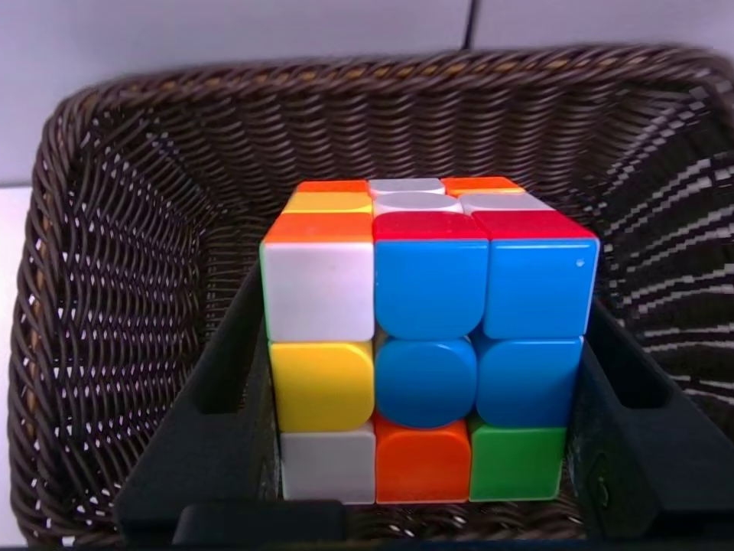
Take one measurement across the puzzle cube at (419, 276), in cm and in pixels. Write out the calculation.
Physical size ≈ 2.0 cm
Edge pixels: (375, 276), (486, 276)
Apparent size = 486 - 375 = 111 px
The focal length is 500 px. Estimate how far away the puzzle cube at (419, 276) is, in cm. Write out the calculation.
Depth = focal length × physical size / apparent size = 500 × 2.0 / 111 = 9.0 cm
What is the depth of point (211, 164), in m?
0.257
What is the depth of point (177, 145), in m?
0.242
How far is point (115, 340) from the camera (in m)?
0.225
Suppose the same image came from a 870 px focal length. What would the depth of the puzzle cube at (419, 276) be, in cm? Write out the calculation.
Depth = focal length × physical size / apparent size = 870 × 2.0 / 111 = 15.7 cm
